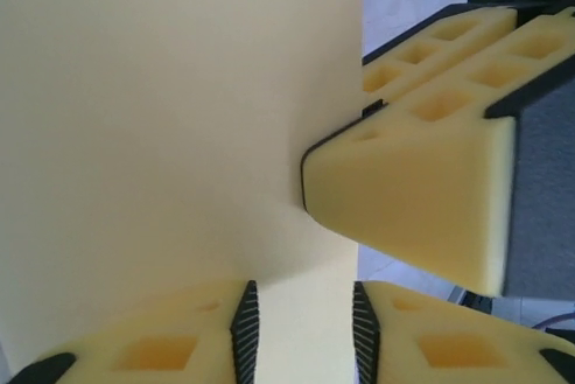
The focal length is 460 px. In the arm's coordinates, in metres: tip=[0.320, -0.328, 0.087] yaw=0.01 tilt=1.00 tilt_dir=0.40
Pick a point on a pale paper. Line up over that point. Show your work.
Pale paper: at (148, 8)
Going straight down, the gripper lands at: (272, 292)
Gap right in the image ~ -0.026 m
Gap up in the image ~ 0.056 m
Image right, in the arm's axes = (cos(yaw), sin(yaw)) = (cos(0.01), sin(0.01)) = (1.000, 0.010)
Image up, in the arm's axes = (-sin(yaw), cos(yaw)) = (-0.010, 1.000)
Move = gap right * image right + gap up * image up = -0.026 * (1.000, 0.010) + 0.056 * (-0.010, 1.000) = (-0.027, 0.056) m
Target = tip + move = (0.320, -0.328) + (-0.027, 0.056) = (0.293, -0.272) m
Distance to move = sqrt((-0.027)**2 + 0.056**2) = 0.062 m
Lined up already (within 0.02 m)? 0.062 >= 0.02, so no
